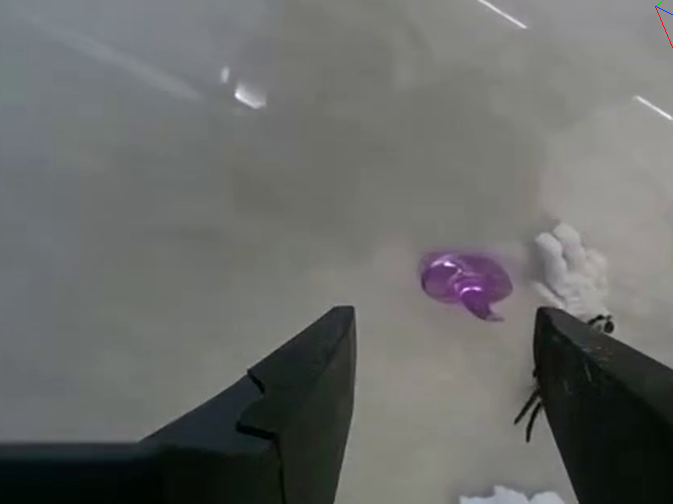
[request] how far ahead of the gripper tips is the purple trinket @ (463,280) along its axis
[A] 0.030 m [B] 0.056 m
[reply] A
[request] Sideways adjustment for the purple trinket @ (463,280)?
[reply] 0.004 m to the right
